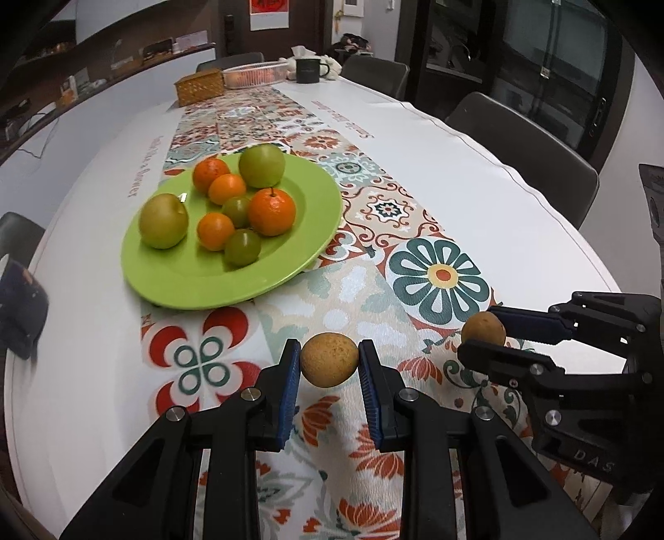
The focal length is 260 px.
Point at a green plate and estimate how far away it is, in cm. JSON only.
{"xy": [185, 276], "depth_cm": 17.9}
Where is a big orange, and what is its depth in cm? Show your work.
Position in the image: (270, 212)
Opposite edges: (271, 187), (271, 236)
Size in the image = 236 - 187 = 49 px
Physical size ~ 3.9 cm
Depth = focal length * physical size / size in the image = 260 * 3.9 / 49 = 20.7 cm
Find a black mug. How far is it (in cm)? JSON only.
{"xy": [307, 68], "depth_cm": 62.9}
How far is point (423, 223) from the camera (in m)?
0.240
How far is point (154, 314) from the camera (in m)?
0.169
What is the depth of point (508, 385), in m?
0.090
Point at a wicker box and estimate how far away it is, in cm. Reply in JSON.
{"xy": [203, 85], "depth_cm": 55.8}
